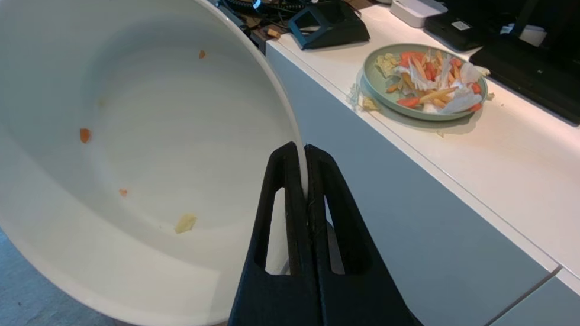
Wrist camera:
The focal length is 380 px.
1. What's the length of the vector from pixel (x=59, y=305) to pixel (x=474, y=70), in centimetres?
approx. 91.9 centimetres
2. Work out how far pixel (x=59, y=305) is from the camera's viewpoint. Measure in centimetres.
approx. 76.2 centimetres
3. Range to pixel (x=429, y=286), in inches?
approx. 24.9 inches
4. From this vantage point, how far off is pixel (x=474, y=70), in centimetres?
approx. 66.2 centimetres
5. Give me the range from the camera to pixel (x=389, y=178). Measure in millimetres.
approx. 605 millimetres
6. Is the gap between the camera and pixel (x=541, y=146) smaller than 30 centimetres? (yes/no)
no
